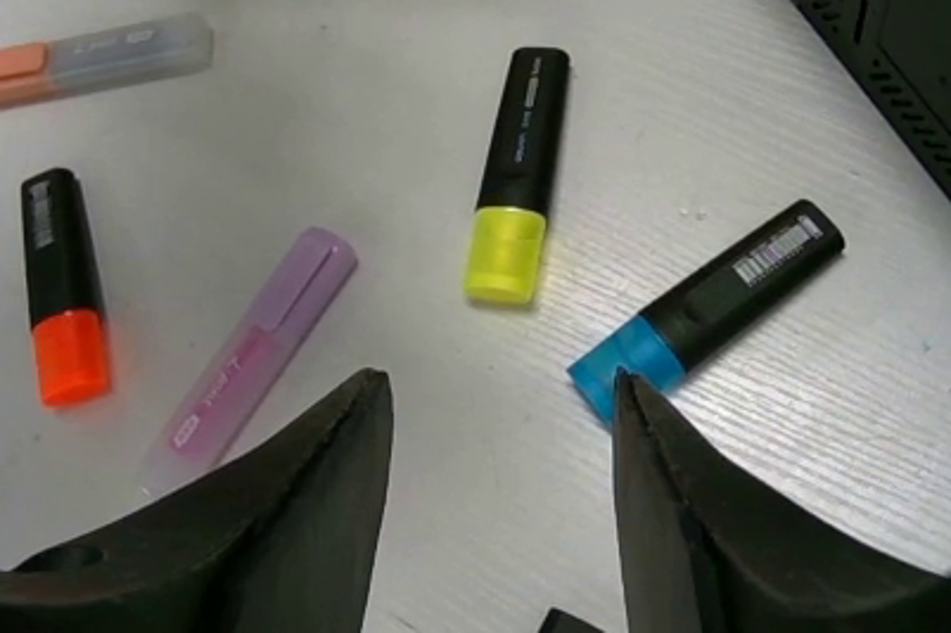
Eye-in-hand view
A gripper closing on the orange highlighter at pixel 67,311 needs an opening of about 2.7 cm.
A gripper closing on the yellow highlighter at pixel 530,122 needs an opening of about 2.5 cm.
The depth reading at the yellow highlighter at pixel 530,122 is 35.7 cm.
